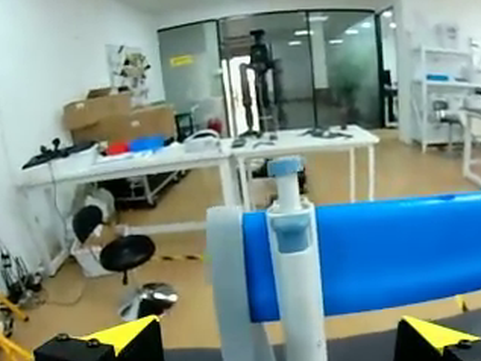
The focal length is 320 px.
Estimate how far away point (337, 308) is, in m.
0.193
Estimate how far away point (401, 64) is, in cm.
430.3
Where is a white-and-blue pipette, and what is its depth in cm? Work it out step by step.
Pixel: (302, 310)
Endpoints: (279, 311), (323, 306)
Span in the image = sqrt((323 - 279)**2 + (311 - 306)**2) = 44 px
Actual span ~ 2.3 cm
Depth = focal length * actual span / span in the image = 320 * 2.3 / 44 = 16.7 cm
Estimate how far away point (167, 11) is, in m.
4.811
